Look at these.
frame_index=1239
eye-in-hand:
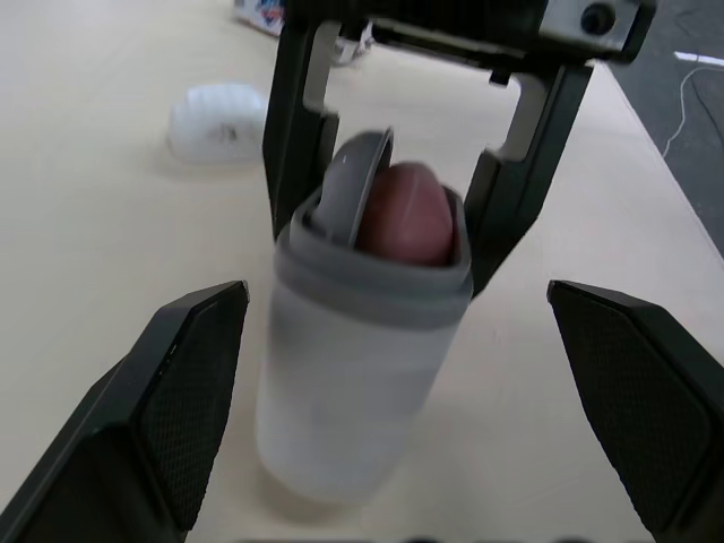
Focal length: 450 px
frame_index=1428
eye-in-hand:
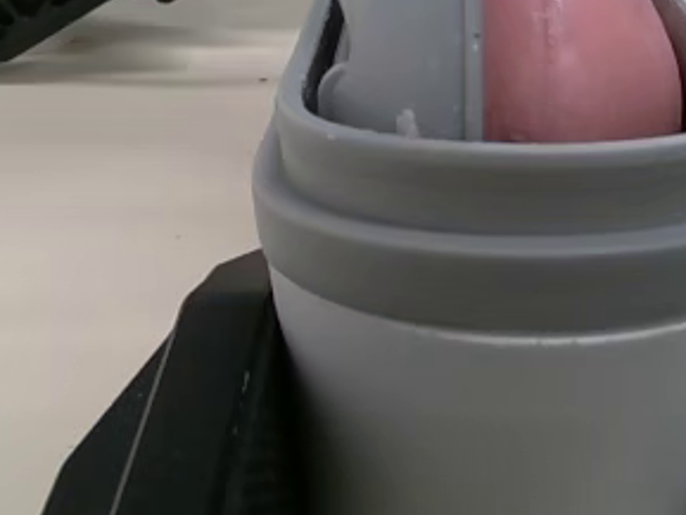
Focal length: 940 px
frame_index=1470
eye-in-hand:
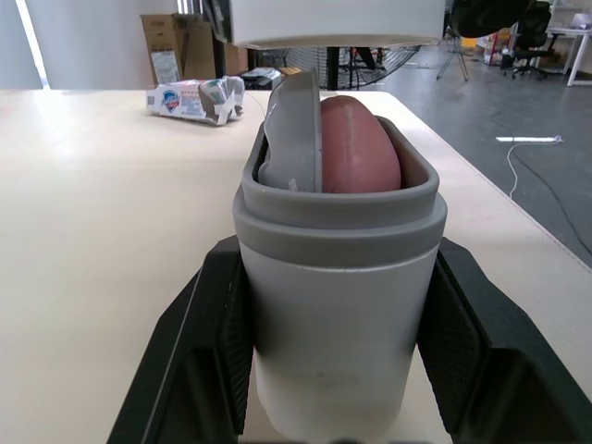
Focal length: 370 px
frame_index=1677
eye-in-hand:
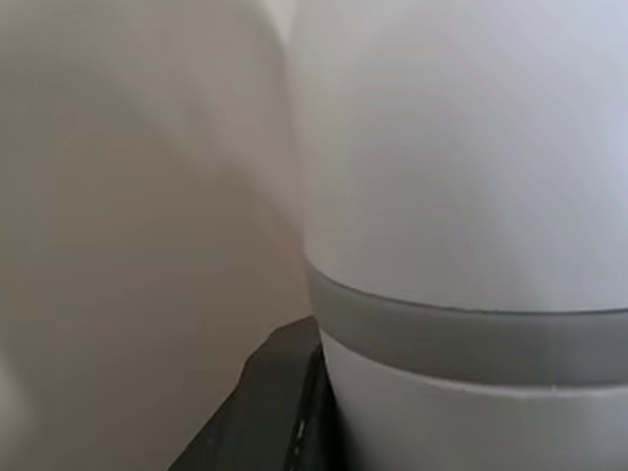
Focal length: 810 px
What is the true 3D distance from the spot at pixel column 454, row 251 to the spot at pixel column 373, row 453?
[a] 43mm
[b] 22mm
[b]
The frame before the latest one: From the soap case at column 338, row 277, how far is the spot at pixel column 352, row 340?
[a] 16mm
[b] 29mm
[a]
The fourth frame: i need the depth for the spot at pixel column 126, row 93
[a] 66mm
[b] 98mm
[b]
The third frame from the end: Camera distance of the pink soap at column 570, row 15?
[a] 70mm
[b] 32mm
[a]
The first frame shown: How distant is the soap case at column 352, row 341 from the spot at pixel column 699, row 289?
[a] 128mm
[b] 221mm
[b]
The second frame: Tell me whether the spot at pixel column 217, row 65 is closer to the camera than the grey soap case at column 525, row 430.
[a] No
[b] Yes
[a]
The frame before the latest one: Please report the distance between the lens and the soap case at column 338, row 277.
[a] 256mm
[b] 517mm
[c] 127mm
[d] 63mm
[d]
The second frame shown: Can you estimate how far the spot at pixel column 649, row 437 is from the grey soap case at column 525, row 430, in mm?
9mm
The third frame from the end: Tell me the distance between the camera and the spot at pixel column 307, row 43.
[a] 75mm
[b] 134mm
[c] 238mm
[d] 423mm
[a]
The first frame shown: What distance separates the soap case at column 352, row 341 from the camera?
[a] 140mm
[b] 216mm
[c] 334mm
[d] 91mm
[d]
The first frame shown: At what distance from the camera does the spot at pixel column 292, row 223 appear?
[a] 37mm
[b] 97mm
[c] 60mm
[b]
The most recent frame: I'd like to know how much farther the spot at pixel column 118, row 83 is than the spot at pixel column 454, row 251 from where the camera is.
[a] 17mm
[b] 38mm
[b]
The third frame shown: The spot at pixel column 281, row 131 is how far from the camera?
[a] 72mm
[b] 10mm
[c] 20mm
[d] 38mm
[a]
